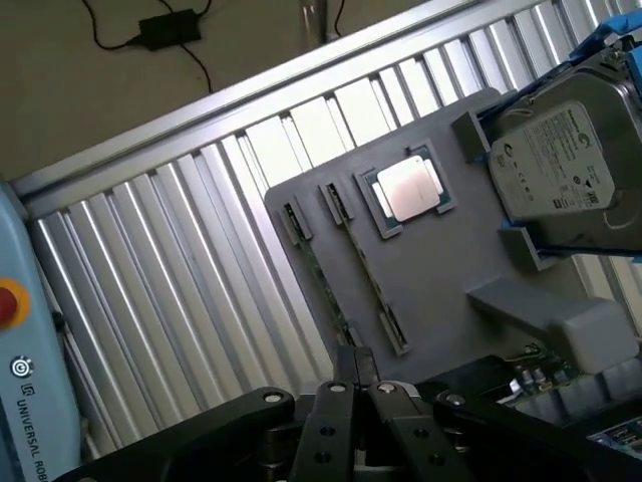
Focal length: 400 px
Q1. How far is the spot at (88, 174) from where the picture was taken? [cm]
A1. About 33.1cm

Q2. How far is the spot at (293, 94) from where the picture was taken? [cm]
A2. About 32.6cm

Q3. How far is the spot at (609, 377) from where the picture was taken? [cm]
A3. About 33.2cm

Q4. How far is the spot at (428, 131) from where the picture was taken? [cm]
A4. About 31.8cm

